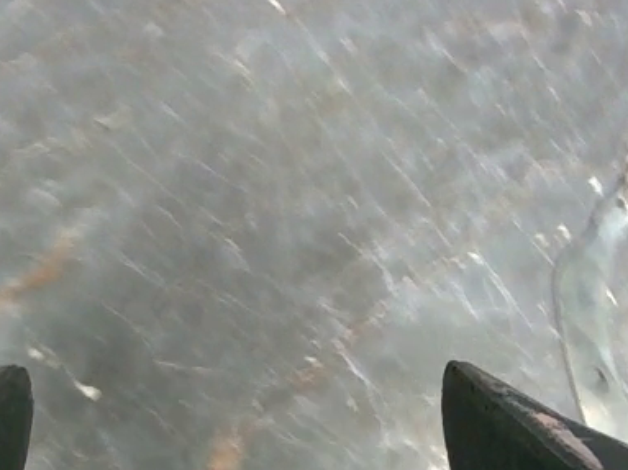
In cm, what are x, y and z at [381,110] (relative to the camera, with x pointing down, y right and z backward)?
(-5.1, 2.7, -30.4)

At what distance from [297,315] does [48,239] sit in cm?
10.0

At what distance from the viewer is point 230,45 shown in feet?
0.984

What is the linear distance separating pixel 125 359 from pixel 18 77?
122 mm

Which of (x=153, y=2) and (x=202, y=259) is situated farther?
(x=153, y=2)

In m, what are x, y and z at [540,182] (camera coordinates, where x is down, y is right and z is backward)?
(-0.021, 0.093, -0.309)

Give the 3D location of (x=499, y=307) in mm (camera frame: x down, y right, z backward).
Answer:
(29, 73, -291)

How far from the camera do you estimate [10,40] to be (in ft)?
0.928

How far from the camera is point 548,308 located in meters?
0.295

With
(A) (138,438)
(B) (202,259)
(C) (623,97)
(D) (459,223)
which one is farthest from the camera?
(C) (623,97)

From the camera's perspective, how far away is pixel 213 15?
30.2cm

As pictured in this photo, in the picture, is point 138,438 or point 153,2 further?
point 153,2

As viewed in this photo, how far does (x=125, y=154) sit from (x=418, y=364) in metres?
0.142

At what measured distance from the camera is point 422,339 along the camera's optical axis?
281 mm

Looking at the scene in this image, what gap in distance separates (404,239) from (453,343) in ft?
0.149

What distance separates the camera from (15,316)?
25.4cm

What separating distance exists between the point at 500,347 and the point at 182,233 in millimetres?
134

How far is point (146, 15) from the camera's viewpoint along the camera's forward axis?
0.973 feet

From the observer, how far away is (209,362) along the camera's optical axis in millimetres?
264

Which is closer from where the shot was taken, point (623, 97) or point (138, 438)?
point (138, 438)

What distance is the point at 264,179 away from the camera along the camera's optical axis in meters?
0.287

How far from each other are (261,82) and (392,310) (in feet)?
0.353

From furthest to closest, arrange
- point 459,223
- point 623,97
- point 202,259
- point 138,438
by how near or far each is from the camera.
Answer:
1. point 623,97
2. point 459,223
3. point 202,259
4. point 138,438
